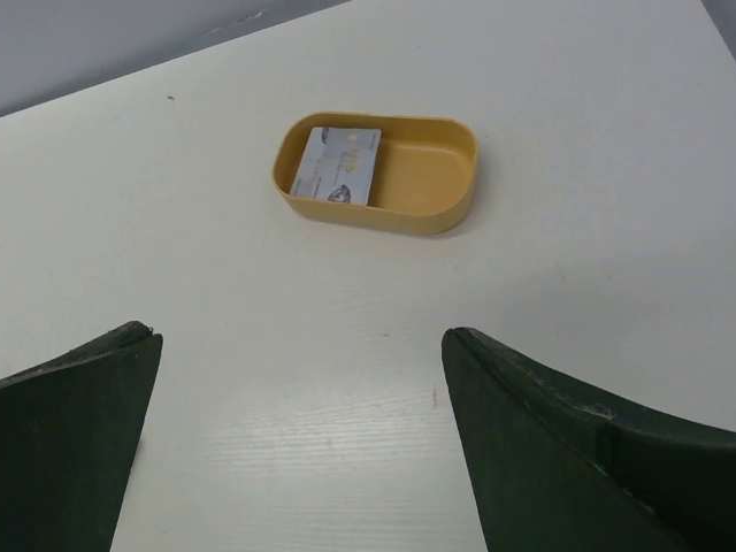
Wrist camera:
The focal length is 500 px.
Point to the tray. column 421, row 173
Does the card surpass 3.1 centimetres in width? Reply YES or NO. YES
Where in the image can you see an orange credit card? Not found
